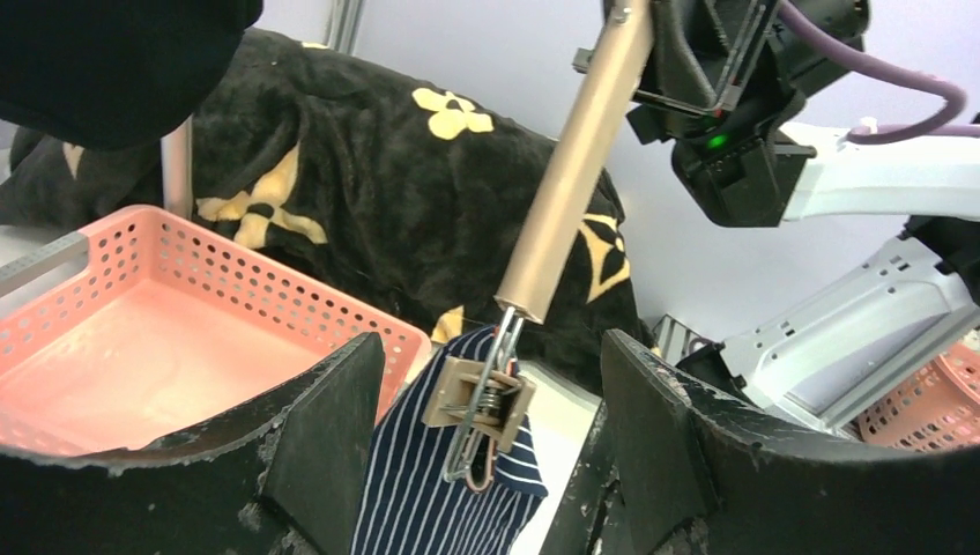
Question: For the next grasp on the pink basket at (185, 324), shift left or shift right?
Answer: left

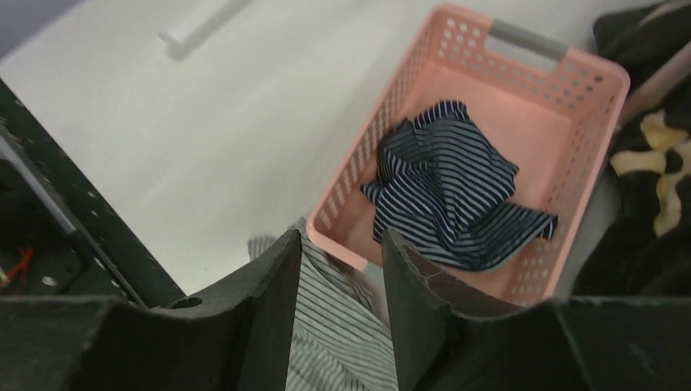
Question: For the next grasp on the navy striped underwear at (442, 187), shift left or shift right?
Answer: right

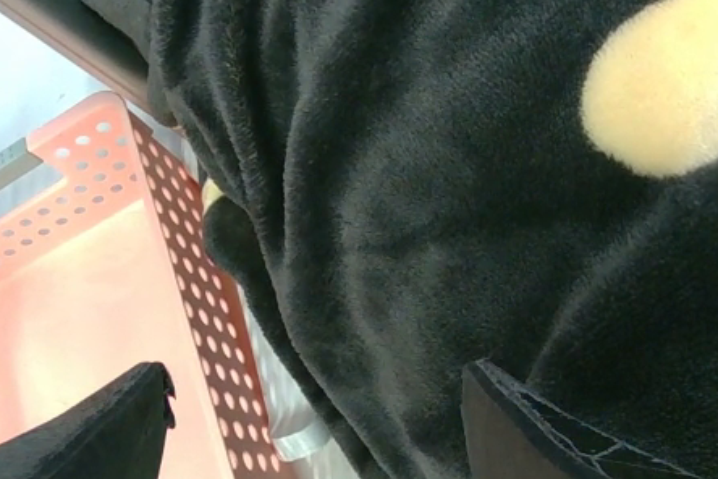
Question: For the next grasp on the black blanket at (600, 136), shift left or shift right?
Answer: right

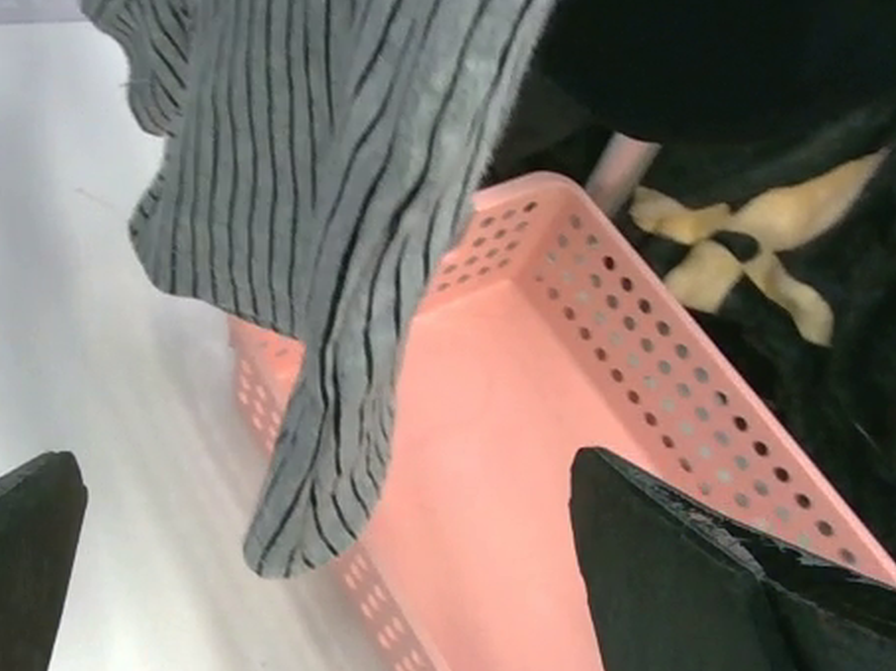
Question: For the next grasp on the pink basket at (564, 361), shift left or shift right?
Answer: right

